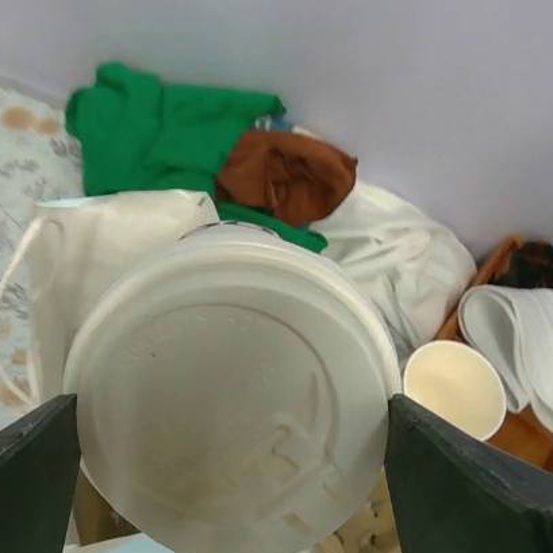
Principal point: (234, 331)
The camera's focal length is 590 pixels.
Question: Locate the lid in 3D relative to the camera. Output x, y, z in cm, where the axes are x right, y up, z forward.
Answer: (0.0, -1.0, 14.0)

